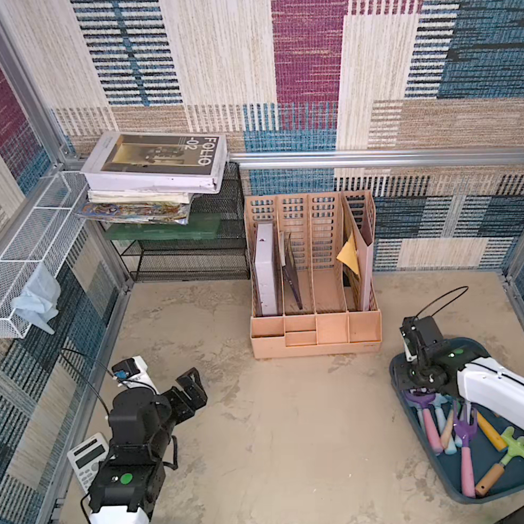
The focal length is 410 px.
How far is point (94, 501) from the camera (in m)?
0.527
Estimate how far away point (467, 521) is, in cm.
80.9
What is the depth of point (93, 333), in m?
1.109
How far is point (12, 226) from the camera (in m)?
0.789
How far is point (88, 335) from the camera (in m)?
1.084
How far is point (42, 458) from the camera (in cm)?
87.9
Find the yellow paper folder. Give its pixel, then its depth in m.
(347, 257), 0.912 m
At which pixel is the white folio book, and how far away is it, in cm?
(119, 162), 84.9 cm
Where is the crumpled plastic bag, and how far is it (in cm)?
(38, 304), 67.3 cm
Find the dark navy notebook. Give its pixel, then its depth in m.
(287, 265), 1.012 m
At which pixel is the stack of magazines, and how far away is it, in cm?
(129, 207), 83.8 cm
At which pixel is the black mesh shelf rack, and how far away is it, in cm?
(223, 257), 122.8 cm
